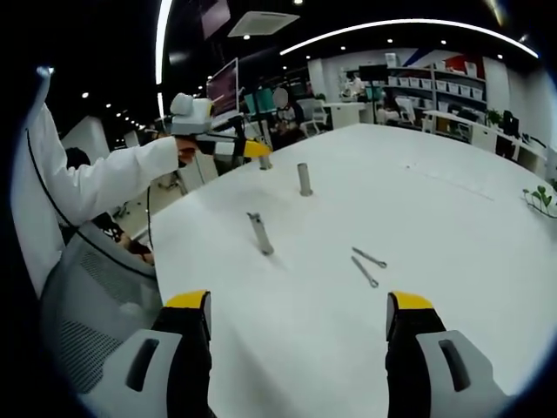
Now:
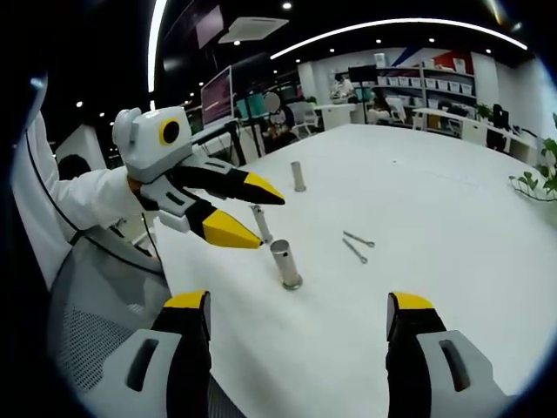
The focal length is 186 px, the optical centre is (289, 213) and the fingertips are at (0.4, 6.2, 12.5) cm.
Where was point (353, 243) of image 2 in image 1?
[363, 263]
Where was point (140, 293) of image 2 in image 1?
[132, 296]
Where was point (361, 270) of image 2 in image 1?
[370, 294]
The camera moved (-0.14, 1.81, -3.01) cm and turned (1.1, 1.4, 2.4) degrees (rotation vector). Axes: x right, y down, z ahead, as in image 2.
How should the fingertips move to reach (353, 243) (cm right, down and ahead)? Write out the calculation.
In image 1: (363, 263)
Lens distortion: too large to triangulate
Depth ≈ 24.5 cm
Right of the camera ≈ 8.9 cm
Down from the camera ≈ 4.2 cm
From the fingertips = (right, down, depth) - fingertips = (8.9, 4.2, 24.5) - (0.4, 6.2, 12.5) = (8.5, -2.0, 12.0) cm
Between the fingers? no
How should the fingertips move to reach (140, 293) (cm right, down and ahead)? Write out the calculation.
In image 1: (132, 296)
Lens distortion: too large to triangulate
Depth ≈ 19.8 cm
Right of the camera ≈ -23.3 cm
Down from the camera ≈ 12.4 cm
From the fingertips = (right, down, depth) - fingertips = (-23.3, 12.4, 19.8) - (0.4, 6.2, 12.5) = (-23.7, 6.2, 7.3) cm
Between the fingers? no
